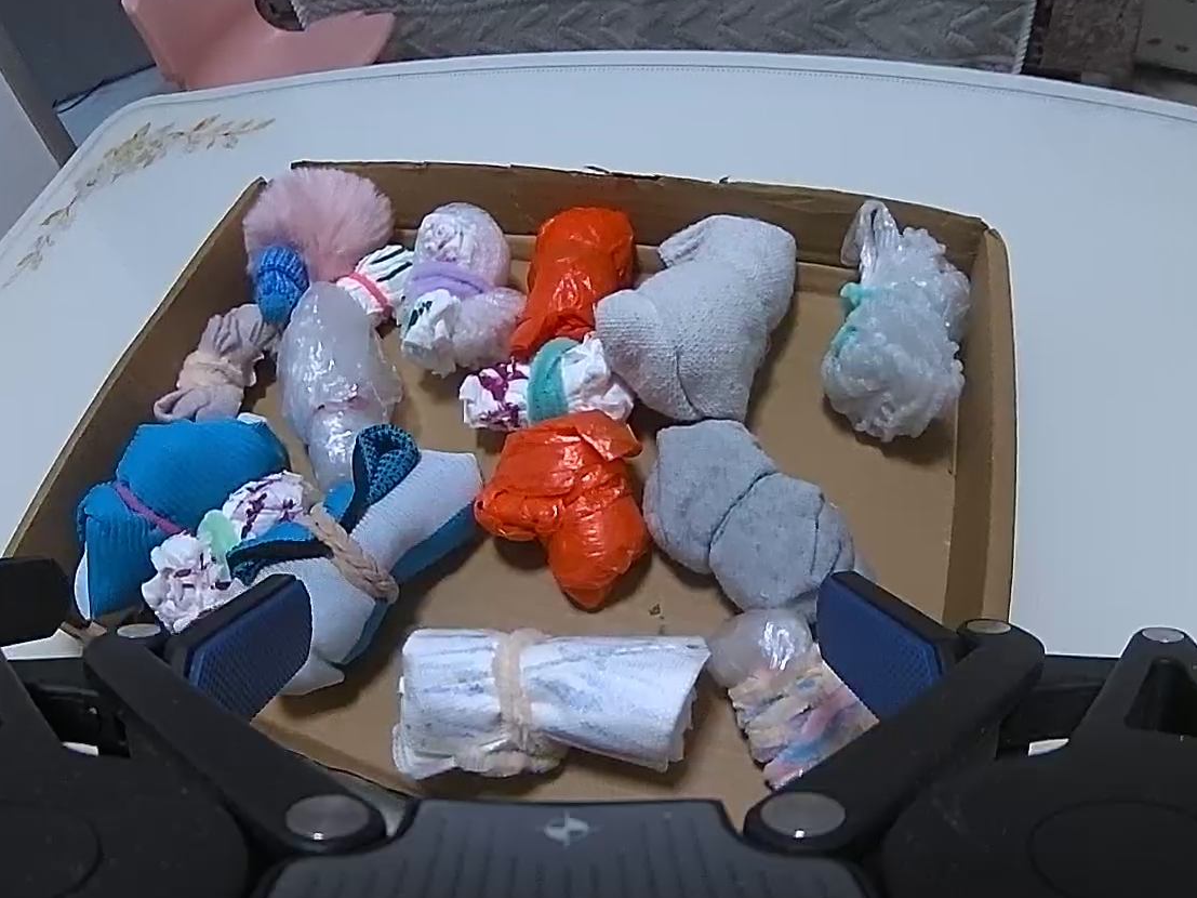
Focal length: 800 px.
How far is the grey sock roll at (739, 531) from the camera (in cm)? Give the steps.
Real size ~ 3.3 cm
Edge pixels: (705, 573), (787, 475)
Apparent size = sqrt((787 - 705)**2 + (573 - 475)**2) = 128 px
Distance = focal length * real size / apparent size = 800 * 3.3 / 128 = 20.6 cm
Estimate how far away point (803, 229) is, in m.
0.249
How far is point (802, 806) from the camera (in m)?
0.060
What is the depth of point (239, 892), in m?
0.047
